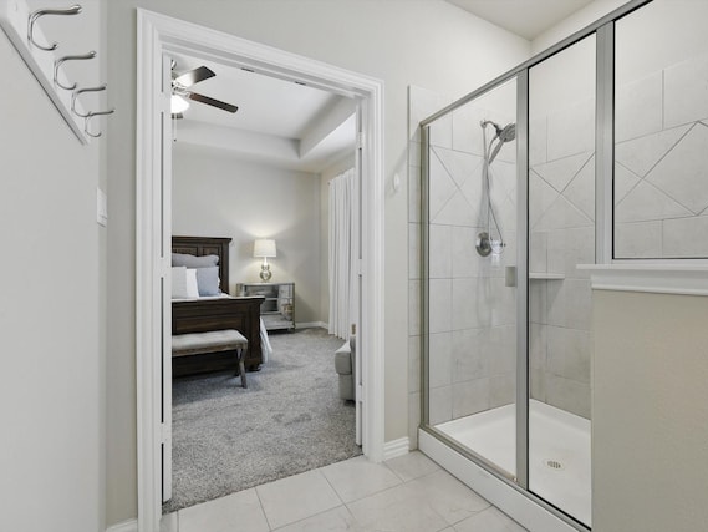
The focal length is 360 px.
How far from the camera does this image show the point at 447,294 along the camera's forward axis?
86.8 inches

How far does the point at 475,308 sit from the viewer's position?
7.31 feet

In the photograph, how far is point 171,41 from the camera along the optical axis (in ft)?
5.28

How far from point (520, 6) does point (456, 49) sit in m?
0.56

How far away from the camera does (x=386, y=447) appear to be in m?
2.08

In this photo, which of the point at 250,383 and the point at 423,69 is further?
the point at 250,383

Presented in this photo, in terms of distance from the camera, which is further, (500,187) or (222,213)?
(222,213)

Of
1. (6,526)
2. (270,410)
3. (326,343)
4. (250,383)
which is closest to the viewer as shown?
(6,526)

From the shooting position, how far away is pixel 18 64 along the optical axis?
0.62 meters

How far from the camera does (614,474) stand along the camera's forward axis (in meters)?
0.92

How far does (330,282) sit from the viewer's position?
589 centimetres

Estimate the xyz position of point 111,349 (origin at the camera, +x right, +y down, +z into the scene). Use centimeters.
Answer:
(-100, 34, 150)

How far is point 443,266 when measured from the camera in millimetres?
2195

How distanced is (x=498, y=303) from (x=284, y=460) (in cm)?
155

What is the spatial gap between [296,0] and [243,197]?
4304 millimetres

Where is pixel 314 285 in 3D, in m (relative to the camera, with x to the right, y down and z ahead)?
(-0.71, 0.36, 6.41)

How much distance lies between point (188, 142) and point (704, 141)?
17.1ft

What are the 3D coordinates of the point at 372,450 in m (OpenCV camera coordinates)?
(0.11, 1.06, 2.04)

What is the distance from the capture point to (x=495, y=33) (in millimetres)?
2535

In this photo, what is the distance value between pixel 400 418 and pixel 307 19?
2284mm

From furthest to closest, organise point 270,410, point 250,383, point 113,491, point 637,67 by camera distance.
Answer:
point 250,383
point 270,410
point 637,67
point 113,491

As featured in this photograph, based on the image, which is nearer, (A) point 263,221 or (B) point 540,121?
(B) point 540,121

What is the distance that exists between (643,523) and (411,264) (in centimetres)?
152
